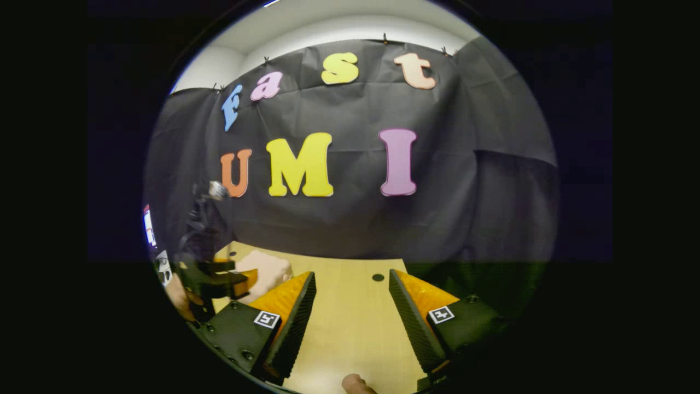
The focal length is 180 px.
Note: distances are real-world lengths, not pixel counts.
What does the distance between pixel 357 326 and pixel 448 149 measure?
920 millimetres

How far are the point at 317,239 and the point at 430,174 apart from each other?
65.1 cm

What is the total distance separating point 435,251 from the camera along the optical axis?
87.3cm

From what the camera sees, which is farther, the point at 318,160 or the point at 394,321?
the point at 318,160

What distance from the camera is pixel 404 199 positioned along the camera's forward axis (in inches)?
31.03

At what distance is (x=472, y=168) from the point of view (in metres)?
0.725

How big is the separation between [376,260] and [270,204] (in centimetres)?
62.7

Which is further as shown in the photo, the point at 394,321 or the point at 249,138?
the point at 249,138

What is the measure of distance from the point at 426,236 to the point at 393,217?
0.723 feet

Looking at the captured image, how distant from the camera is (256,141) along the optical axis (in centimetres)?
77.0

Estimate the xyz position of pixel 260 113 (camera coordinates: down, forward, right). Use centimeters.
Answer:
(-58.7, 71.0, -45.0)

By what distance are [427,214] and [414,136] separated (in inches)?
16.44

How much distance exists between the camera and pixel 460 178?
749mm

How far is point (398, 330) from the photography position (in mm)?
462

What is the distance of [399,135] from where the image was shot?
0.686 metres

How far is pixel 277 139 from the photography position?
0.745 meters

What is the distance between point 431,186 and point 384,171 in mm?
242

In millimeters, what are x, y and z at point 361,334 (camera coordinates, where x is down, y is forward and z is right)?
(443, 457, 44)

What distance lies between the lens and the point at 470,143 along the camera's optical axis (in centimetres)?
69.1

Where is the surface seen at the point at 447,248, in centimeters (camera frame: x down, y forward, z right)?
(21.5, 86.9, 54.9)
